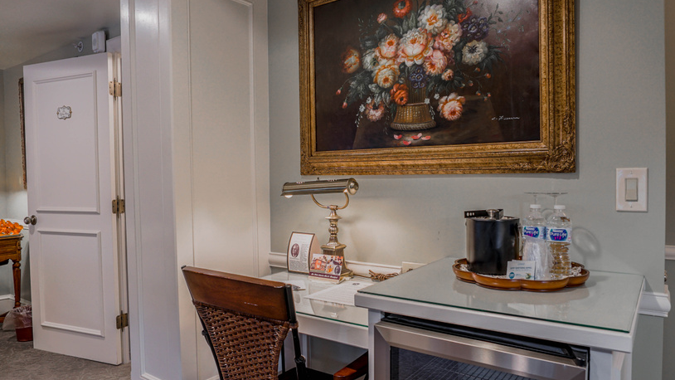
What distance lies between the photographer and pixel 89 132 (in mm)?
3273

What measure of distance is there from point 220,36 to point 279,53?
0.32 metres

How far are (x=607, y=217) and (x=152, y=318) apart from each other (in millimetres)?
1942

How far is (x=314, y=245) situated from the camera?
2.06 m

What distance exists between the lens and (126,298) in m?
3.24

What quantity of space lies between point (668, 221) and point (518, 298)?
1.52 m

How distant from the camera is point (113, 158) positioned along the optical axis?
318 cm

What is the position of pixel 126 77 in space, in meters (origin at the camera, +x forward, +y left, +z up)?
(2.12, 0.99, 0.53)

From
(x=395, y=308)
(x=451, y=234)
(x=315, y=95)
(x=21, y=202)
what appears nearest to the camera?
(x=395, y=308)

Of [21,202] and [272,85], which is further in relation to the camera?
[21,202]

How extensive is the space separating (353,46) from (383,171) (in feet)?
1.99

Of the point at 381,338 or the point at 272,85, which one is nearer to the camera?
the point at 381,338

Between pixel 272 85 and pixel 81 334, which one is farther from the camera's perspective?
pixel 81 334

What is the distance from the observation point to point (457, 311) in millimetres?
1078

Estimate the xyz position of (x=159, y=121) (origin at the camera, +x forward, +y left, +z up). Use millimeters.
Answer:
(1948, 770, 297)

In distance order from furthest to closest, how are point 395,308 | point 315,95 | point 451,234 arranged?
point 315,95
point 451,234
point 395,308

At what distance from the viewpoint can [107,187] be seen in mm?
3191

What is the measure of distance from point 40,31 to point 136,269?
105 inches

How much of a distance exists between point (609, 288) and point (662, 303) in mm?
296

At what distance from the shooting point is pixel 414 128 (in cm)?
183

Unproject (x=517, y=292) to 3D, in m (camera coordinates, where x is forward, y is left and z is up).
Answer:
(1.21, -0.52, -0.29)

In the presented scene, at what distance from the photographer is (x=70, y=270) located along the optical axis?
3.40 meters

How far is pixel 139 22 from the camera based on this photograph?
2.05m
